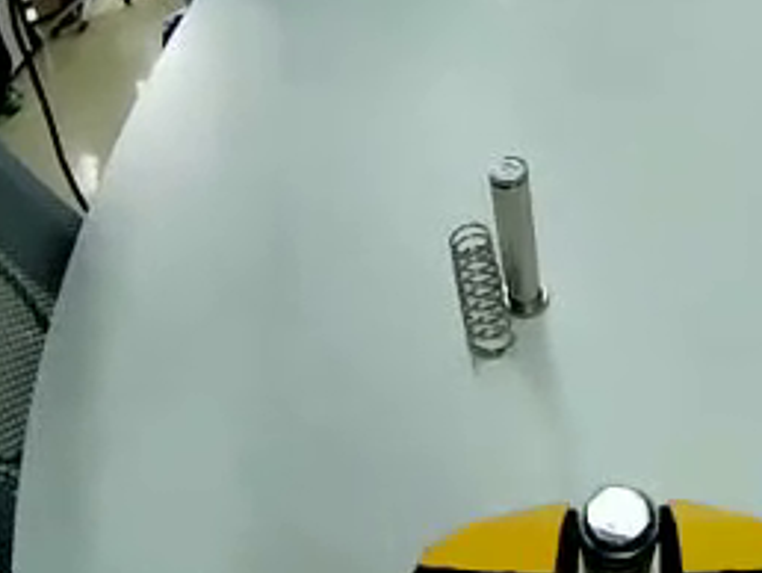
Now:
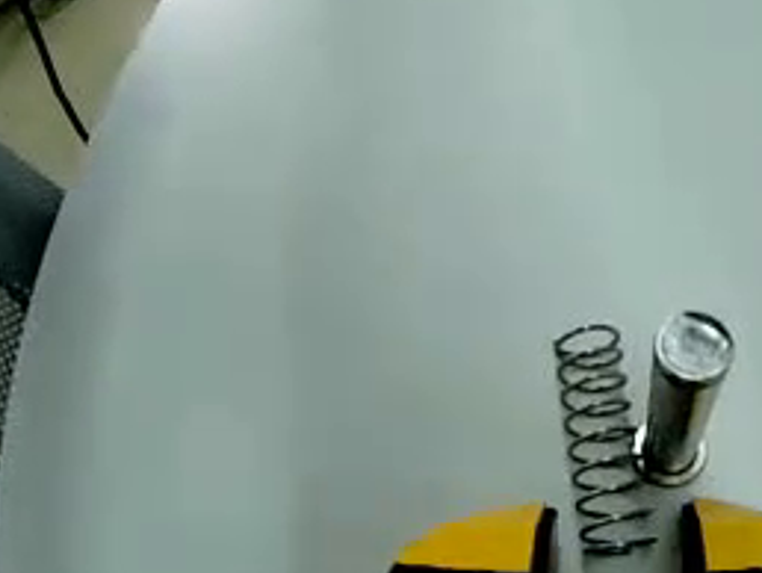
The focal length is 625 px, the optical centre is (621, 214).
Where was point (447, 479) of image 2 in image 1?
[388, 342]
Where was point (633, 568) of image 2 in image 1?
[511, 378]
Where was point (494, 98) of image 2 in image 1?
[411, 134]
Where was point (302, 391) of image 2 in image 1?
[289, 307]
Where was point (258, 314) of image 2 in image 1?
[255, 270]
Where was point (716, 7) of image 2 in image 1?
[565, 65]
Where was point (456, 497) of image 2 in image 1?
[394, 350]
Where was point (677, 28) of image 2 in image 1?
[537, 80]
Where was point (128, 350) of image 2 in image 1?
[154, 306]
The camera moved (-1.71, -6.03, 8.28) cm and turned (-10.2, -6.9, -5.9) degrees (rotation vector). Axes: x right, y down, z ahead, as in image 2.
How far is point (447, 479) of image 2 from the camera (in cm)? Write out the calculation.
In image 1: (388, 342)
Lens distortion: too large to triangulate
Estimated depth: about 12.8 cm
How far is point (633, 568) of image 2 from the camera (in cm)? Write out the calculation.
In image 1: (511, 378)
Lens distortion: too large to triangulate
Estimated depth: about 11.7 cm
